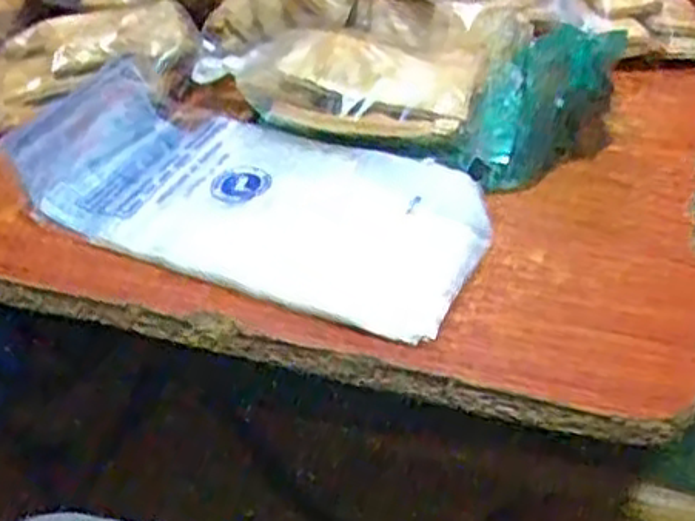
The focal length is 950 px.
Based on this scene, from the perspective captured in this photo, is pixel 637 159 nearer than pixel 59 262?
No

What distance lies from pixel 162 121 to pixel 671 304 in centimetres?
27.3

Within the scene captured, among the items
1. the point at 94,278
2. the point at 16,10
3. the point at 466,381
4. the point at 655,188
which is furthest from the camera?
the point at 16,10

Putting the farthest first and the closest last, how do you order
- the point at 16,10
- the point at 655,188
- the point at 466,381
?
the point at 16,10, the point at 655,188, the point at 466,381

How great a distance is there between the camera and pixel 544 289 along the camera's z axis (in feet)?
1.34

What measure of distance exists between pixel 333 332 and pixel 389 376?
0.03 meters

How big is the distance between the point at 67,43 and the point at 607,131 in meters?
0.29

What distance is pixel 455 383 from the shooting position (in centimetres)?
36.9

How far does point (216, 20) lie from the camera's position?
520 millimetres

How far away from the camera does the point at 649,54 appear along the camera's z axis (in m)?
0.55

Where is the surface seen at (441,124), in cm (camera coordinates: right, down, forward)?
(4.4, -6.4, 44.1)

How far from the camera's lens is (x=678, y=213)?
0.45m

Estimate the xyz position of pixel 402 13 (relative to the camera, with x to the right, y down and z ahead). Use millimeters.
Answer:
(29, -131, 501)

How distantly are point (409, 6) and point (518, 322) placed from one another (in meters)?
0.19

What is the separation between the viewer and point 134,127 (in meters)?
0.49

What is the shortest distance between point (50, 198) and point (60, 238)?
25mm

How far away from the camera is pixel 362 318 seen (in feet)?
1.27

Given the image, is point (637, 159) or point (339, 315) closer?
point (339, 315)

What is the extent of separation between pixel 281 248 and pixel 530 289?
0.359 ft

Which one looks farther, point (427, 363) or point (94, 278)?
point (94, 278)

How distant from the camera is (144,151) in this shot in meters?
0.48

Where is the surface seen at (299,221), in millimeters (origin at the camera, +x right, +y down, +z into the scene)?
(-21, -17, 420)

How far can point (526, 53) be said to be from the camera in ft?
1.65
